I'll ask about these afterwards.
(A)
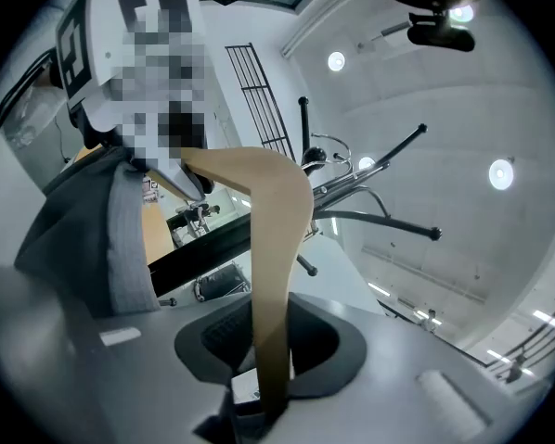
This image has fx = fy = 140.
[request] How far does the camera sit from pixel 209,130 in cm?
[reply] It's about 12.2 cm away.
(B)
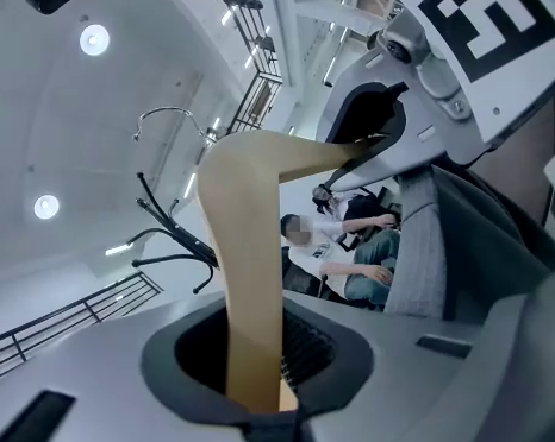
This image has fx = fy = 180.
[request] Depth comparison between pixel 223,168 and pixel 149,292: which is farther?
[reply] Pixel 149,292 is the more distant one.
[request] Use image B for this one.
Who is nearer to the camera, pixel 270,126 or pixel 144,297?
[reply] The closer one is pixel 144,297.
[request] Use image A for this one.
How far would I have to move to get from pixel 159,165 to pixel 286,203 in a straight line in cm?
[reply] It comes to 10.2 cm.
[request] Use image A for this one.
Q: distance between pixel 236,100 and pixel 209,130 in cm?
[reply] It's about 412.5 cm.
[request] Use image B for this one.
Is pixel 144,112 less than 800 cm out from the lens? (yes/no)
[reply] yes
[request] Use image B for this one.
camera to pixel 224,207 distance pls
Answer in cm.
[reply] 9.3 cm from the camera.
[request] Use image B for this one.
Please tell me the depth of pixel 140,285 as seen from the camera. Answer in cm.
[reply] Its depth is about 322.1 cm.
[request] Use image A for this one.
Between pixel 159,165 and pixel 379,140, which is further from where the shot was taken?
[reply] I'd go with pixel 379,140.
